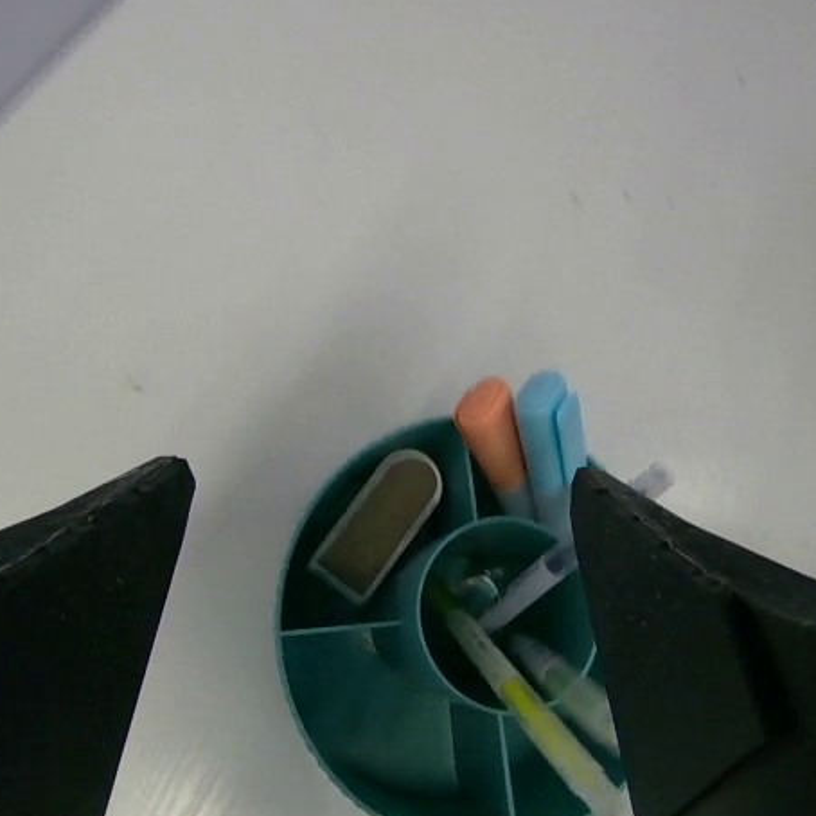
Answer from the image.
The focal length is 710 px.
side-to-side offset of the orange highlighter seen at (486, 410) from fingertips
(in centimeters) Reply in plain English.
With respect to the gripper tips, the lateral displacement of the orange highlighter seen at (486, 410) is 3.4 centimeters right.
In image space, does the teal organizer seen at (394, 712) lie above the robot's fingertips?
No.
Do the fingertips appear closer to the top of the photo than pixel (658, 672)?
Yes.
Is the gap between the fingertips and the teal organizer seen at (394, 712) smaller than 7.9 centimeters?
No.
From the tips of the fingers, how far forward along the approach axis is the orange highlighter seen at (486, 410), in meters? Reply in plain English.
In the pointing direction, the distance still to close between the jaws and the orange highlighter seen at (486, 410) is 0.074 meters.
